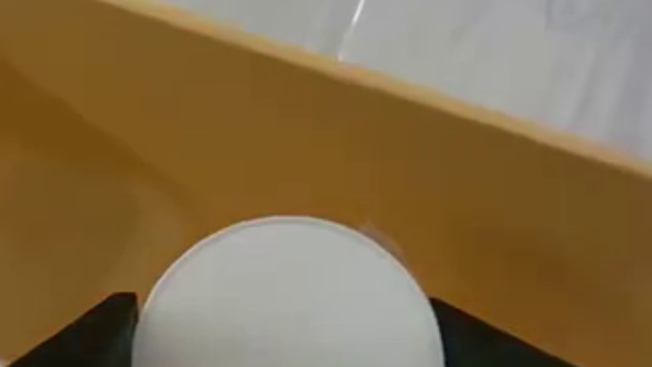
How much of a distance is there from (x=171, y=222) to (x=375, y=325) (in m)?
0.093

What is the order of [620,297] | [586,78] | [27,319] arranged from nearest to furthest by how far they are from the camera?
[620,297]
[27,319]
[586,78]

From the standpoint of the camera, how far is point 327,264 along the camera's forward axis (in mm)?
101

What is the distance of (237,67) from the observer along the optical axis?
114 millimetres

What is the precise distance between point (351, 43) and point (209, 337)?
0.411 feet

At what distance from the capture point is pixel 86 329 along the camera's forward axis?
8.6cm

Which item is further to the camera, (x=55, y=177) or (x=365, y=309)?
(x=55, y=177)

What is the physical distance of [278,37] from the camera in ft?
0.655

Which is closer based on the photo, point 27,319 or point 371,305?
point 371,305

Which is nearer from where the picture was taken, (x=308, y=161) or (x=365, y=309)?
(x=365, y=309)

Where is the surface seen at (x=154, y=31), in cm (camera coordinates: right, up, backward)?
(-3.0, 2.6, -11.2)

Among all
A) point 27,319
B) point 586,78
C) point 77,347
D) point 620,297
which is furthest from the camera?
point 586,78

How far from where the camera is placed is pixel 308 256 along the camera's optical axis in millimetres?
101

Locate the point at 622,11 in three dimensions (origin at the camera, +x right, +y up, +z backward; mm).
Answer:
(85, 50, -209)

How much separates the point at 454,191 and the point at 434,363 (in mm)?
40

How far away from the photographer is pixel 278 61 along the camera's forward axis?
0.358ft

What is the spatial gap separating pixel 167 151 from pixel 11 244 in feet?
0.191

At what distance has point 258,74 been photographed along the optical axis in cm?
11.4

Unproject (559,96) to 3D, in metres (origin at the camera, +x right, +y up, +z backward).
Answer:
(0.065, 0.024, -0.199)

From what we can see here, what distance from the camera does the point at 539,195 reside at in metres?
0.119

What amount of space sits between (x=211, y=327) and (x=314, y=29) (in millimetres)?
126

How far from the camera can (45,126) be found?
6.32 inches
